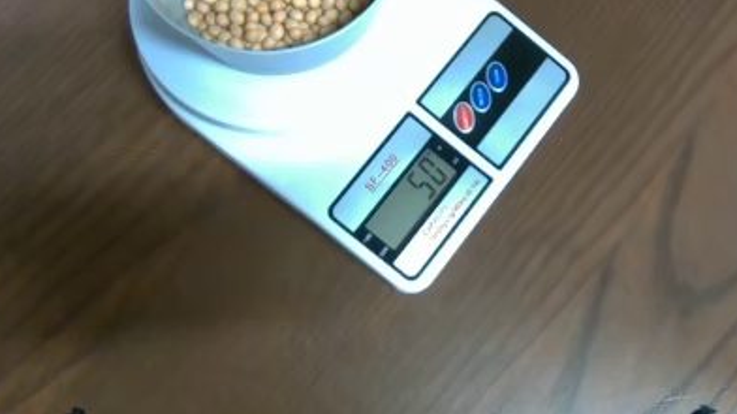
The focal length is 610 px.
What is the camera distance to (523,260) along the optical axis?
12.40 inches

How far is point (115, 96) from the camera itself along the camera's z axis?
34.1 cm

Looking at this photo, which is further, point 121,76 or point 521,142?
point 121,76

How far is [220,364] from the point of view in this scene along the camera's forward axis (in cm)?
30.4

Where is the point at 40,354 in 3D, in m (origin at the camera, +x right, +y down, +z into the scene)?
(-0.163, 0.074, 0.307)

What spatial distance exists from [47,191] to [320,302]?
155 millimetres

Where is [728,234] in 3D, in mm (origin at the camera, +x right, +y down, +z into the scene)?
(194, 15, 317)

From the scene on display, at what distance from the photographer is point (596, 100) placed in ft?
1.105

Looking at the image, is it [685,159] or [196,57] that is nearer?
[196,57]

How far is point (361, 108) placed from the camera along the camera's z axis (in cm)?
31.1

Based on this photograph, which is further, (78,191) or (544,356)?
(78,191)

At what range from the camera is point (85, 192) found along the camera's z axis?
32.7 cm

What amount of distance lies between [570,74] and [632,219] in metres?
0.084

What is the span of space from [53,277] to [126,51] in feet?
0.419

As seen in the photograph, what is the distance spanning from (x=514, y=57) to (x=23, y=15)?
0.271 meters

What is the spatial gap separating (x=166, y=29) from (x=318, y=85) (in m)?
0.077

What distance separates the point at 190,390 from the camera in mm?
302

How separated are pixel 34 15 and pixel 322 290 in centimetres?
22.3

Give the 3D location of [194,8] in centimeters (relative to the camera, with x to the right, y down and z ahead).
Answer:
(-8.2, -9.4, 30.0)

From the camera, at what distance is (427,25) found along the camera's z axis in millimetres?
323

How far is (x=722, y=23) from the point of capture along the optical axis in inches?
13.69
